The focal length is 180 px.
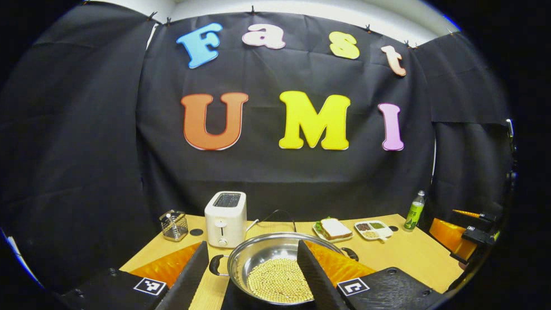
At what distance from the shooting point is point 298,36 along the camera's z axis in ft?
2.509

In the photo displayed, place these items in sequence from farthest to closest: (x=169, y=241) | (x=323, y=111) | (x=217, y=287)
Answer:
(x=323, y=111)
(x=169, y=241)
(x=217, y=287)

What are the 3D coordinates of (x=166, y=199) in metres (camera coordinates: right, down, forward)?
(-0.518, 0.236, 0.708)

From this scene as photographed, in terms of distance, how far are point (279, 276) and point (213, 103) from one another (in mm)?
782

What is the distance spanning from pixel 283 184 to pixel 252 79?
573 millimetres

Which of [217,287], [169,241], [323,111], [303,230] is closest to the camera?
[217,287]

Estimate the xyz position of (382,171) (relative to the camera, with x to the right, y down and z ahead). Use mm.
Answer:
(576, 86, 829)

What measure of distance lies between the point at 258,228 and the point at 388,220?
0.611 m

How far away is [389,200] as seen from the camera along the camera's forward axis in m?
0.843

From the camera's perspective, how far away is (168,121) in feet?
2.293

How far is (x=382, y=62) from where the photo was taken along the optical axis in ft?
2.557

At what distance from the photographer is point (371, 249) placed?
46.5 cm

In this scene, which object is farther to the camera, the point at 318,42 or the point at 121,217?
the point at 318,42

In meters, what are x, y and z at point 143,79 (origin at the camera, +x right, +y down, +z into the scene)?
(-0.659, -0.467, 0.654)

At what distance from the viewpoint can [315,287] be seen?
3.45 inches

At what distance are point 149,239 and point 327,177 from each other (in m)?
0.959

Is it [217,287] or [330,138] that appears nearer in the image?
[217,287]

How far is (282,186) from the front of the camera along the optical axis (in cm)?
78.5

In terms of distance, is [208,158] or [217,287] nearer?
[217,287]

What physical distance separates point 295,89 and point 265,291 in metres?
0.855

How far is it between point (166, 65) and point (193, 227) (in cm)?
90.3

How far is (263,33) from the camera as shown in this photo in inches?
29.76

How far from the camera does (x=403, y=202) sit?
84.7cm
